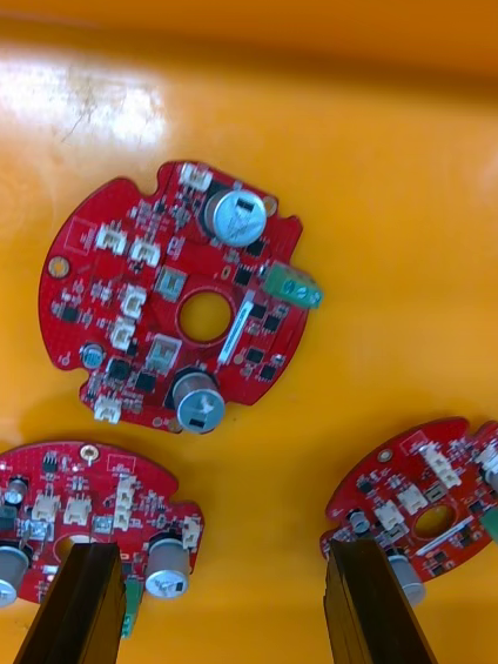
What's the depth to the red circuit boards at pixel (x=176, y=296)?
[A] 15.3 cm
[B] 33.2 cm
A
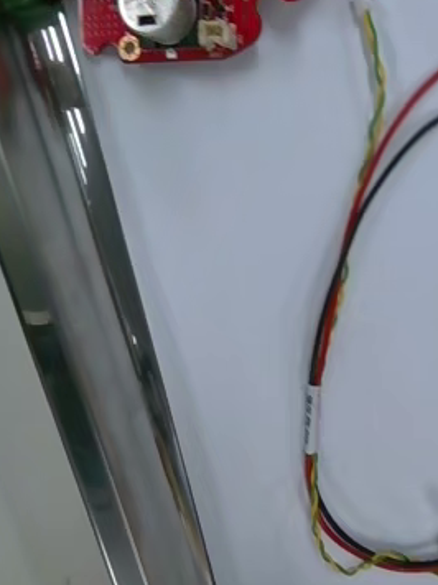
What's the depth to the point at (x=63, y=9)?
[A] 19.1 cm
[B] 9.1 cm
A
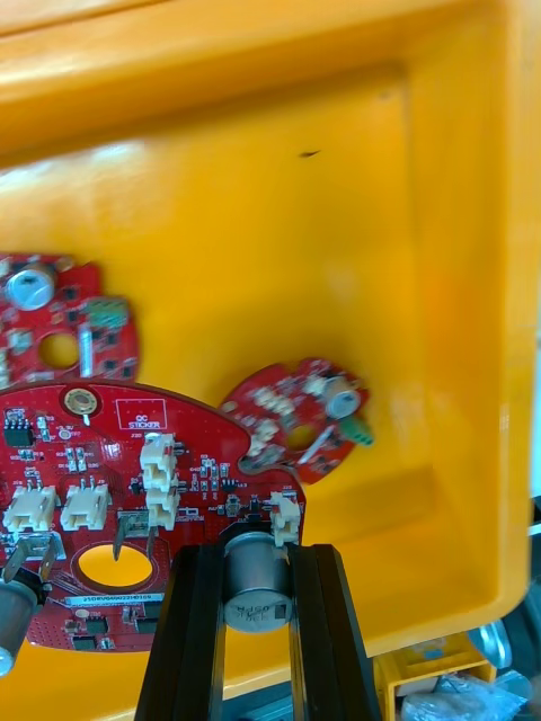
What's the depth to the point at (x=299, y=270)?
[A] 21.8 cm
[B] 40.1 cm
A
